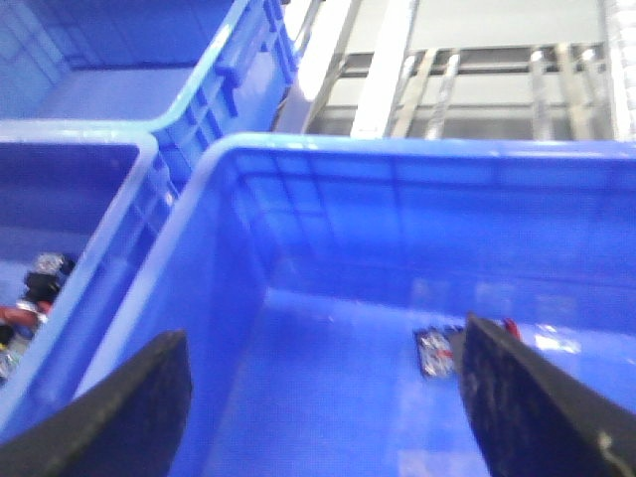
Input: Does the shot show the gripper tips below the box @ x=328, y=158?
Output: yes
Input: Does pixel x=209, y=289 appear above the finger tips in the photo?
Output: yes
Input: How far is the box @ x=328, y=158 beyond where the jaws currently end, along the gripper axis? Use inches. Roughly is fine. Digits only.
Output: 10
